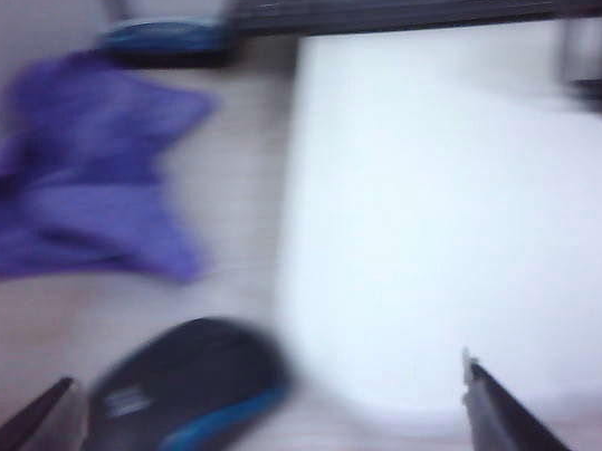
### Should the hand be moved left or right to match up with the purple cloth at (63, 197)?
Left.

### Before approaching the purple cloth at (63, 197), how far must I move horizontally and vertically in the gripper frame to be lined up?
14.0 cm to the left, 6.9 cm down.

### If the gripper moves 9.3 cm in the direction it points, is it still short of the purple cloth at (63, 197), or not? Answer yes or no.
Yes.

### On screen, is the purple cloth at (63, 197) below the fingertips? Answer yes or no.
No.

